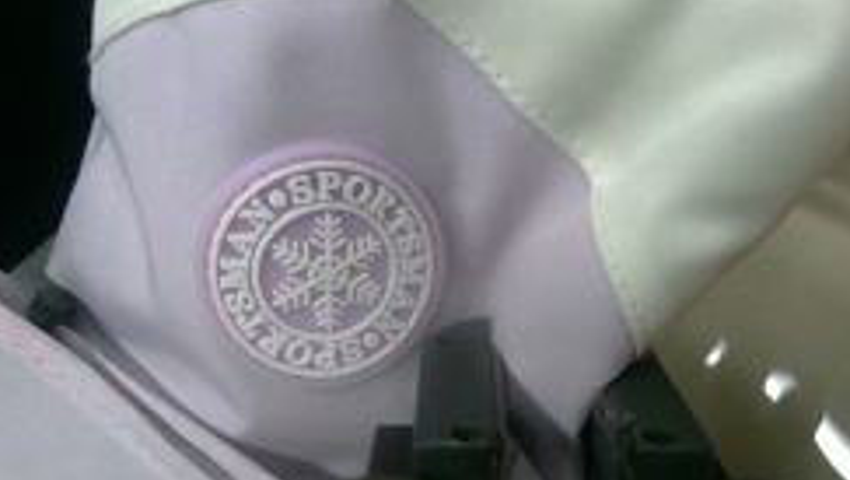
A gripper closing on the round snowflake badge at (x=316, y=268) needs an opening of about 0.027 m.
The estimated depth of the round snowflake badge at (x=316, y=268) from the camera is 0.089 m.
